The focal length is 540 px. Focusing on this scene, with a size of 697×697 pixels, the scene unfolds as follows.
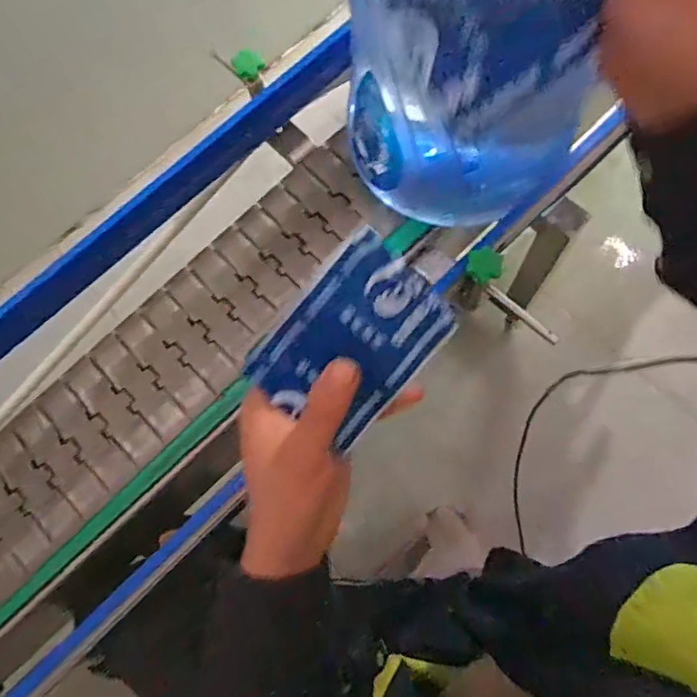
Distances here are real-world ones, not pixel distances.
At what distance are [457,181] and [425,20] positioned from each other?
43.9 centimetres

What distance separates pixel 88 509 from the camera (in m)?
0.602

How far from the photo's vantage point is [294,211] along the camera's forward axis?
669 millimetres

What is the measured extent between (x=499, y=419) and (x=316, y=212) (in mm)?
804

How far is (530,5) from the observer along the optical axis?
0.647ft

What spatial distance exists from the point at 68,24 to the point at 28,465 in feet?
1.879

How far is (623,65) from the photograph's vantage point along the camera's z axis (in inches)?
8.88

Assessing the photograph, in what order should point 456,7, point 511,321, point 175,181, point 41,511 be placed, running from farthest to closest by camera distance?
1. point 511,321
2. point 175,181
3. point 41,511
4. point 456,7

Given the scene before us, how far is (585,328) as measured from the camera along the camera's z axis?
4.031 ft

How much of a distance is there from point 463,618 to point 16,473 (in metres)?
0.530

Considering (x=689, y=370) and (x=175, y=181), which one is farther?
(x=689, y=370)

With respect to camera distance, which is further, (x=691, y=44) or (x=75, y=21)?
(x=75, y=21)

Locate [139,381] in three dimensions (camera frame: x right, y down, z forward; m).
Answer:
(-0.242, 0.039, 0.629)

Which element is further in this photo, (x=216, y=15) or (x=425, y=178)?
(x=216, y=15)

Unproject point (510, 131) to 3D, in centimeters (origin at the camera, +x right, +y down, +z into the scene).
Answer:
(17.3, -23.2, 58.0)

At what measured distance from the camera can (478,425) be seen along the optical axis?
1.312 meters

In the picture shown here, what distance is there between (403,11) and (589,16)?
0.076m

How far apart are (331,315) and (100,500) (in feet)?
1.461

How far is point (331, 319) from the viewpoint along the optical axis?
0.980 ft

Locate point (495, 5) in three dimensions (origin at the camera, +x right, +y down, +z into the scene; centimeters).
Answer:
(5.2, -12.2, 19.3)

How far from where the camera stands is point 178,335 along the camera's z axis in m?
0.641

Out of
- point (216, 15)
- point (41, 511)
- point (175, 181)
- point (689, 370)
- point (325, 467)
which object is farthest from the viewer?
point (689, 370)

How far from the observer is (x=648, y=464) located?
121.5 centimetres
